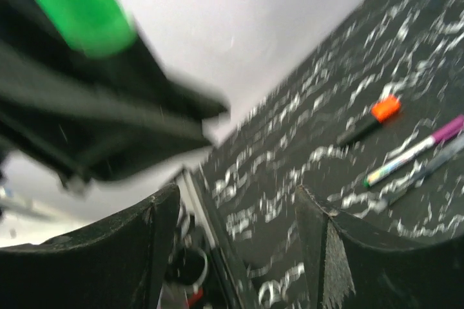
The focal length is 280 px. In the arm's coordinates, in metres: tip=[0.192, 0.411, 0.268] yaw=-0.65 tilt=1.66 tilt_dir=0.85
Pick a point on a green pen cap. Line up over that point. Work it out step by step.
Green pen cap: at (95, 27)
Going straight down, the gripper lands at: (235, 190)
Gap right in the image: about 0.013 m (measured parallel to the ground, though from here the point appears left of the landing spot)
Gap up in the image: about 0.006 m
Image right, in the arm's axes = (cos(yaw), sin(yaw)) = (cos(-0.65), sin(-0.65)) = (0.796, -0.605)
Image up, in the arm's axes = (-sin(yaw), cos(yaw)) = (0.605, 0.796)
Move = gap right * image right + gap up * image up = 0.013 * (0.796, -0.605) + 0.006 * (0.605, 0.796) = (0.014, -0.003) m
Target = tip + move = (0.192, 0.411) + (0.014, -0.003) = (0.206, 0.408) m
Distance to move = sqrt(0.014^2 + (-0.003)^2) = 0.014 m
Lined up already (within 0.02 m)? 0.014 < 0.02, so yes
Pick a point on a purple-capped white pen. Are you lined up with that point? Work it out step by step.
Purple-capped white pen: at (450, 130)
Going straight down, the gripper lands at: (235, 190)
Gap right in the image: about 0.144 m
Gap up in the image: about 0.170 m
Image right, in the arm's axes = (cos(yaw), sin(yaw)) = (cos(-0.65), sin(-0.65)) = (0.796, -0.605)
Image up, in the arm's axes = (-sin(yaw), cos(yaw)) = (0.605, 0.796)
Move = gap right * image right + gap up * image up = 0.144 * (0.796, -0.605) + 0.170 * (0.605, 0.796) = (0.217, 0.048) m
Target = tip + move = (0.192, 0.411) + (0.217, 0.048) = (0.409, 0.459) m
Distance to move = sqrt(0.217^2 + 0.048^2) = 0.222 m
Lined up (within 0.02 m)? 0.222 >= 0.02, so no
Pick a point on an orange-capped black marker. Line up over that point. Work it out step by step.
Orange-capped black marker: at (385, 109)
Going straight down, the gripper lands at: (235, 190)
Gap right in the image: about 0.096 m
Gap up in the image: about 0.246 m
Image right, in the arm's axes = (cos(yaw), sin(yaw)) = (cos(-0.65), sin(-0.65)) = (0.796, -0.605)
Image up, in the arm's axes = (-sin(yaw), cos(yaw)) = (0.605, 0.796)
Move = gap right * image right + gap up * image up = 0.096 * (0.796, -0.605) + 0.246 * (0.605, 0.796) = (0.225, 0.138) m
Target = tip + move = (0.192, 0.411) + (0.225, 0.138) = (0.417, 0.549) m
Distance to move = sqrt(0.225^2 + 0.138^2) = 0.264 m
Lined up already (within 0.02 m)? 0.264 >= 0.02, so no
